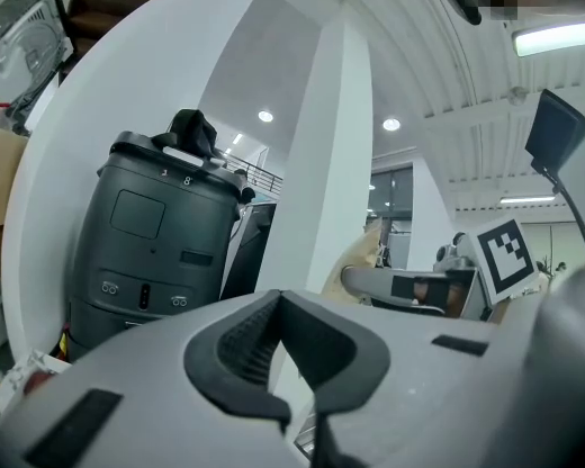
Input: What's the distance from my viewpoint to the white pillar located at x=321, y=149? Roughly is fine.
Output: about 18 inches
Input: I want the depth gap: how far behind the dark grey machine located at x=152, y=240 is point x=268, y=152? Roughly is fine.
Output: about 224 inches
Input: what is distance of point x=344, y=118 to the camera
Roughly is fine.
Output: about 17 inches
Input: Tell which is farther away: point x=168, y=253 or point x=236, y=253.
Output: point x=236, y=253
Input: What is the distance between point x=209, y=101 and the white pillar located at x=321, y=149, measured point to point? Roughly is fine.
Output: about 238 inches
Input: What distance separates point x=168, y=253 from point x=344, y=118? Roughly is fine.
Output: about 27 inches
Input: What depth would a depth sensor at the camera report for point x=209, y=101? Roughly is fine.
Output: about 162 inches
